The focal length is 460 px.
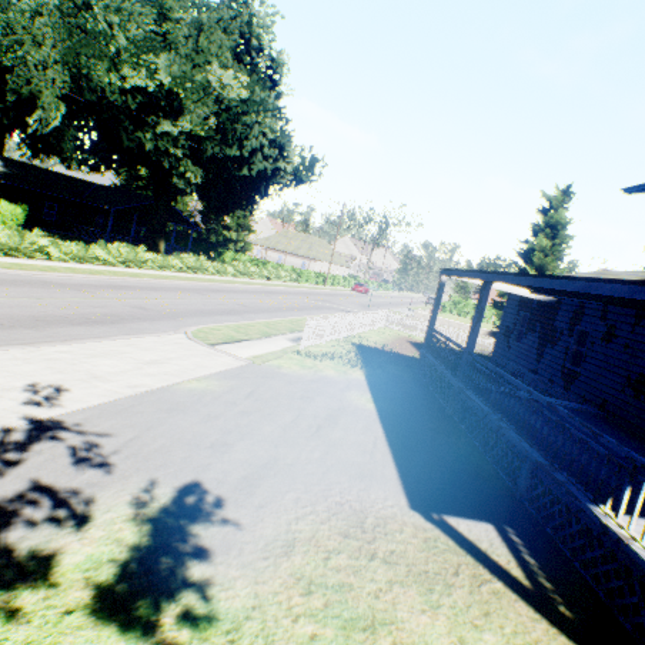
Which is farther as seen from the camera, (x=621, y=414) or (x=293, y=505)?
(x=621, y=414)

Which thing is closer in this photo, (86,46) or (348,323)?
(348,323)

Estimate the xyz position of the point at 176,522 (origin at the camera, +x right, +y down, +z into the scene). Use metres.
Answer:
(-1.77, 2.49, 5.91)

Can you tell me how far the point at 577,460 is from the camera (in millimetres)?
8584

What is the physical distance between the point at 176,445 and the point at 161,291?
59.6 ft

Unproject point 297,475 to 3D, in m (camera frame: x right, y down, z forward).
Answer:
(-0.38, 2.57, 7.73)

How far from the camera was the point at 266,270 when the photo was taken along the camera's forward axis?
49829mm

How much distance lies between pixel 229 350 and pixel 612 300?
37.7 ft

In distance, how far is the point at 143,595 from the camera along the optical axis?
185 inches

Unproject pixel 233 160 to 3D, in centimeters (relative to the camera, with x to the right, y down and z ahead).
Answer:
(-676, -1264, 3680)

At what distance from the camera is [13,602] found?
4386 millimetres

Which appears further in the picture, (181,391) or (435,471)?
(181,391)

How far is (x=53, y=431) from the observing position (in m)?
7.65

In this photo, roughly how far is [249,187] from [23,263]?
20.0 m

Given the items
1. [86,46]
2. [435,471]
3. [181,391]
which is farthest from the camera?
[86,46]

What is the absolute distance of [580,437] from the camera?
7.08 m

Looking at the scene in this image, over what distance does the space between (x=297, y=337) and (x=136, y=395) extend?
1056 cm

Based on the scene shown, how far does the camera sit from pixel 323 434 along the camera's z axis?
9780 millimetres

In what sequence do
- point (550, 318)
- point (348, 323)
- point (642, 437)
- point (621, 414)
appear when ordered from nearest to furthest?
point (642, 437)
point (621, 414)
point (550, 318)
point (348, 323)

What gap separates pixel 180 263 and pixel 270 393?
2673 cm

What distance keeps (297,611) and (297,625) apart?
18 cm

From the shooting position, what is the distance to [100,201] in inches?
1839

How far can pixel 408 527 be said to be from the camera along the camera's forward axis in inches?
267
